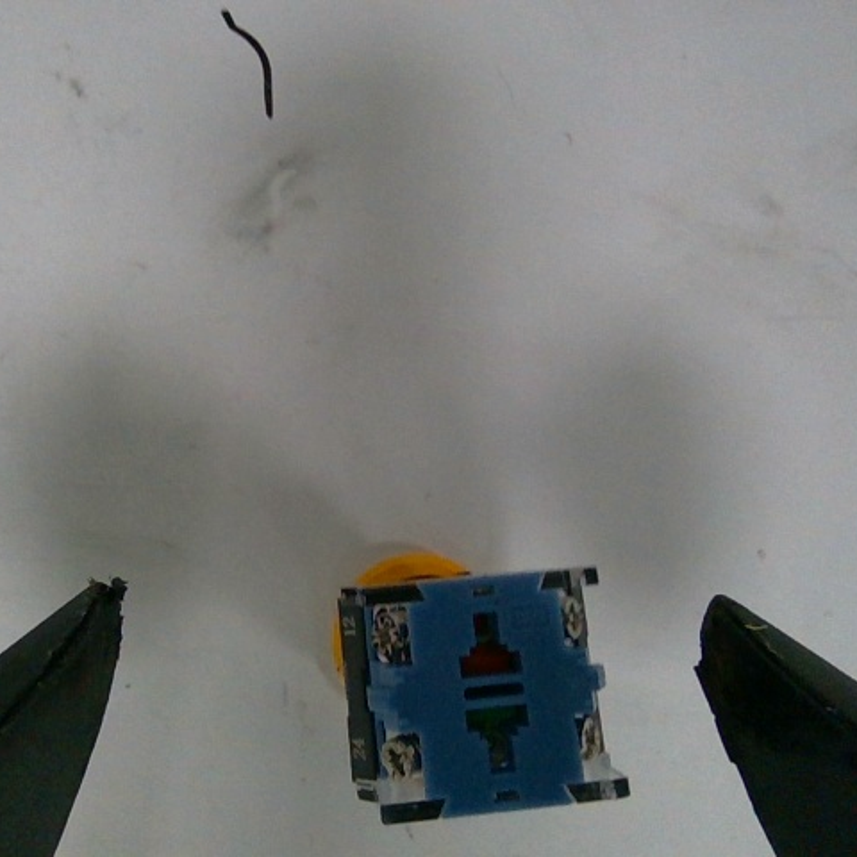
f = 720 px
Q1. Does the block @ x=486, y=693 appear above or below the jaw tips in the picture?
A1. Below.

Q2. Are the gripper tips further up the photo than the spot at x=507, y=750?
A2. Yes.

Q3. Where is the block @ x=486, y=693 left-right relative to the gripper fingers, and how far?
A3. 11 millimeters right.

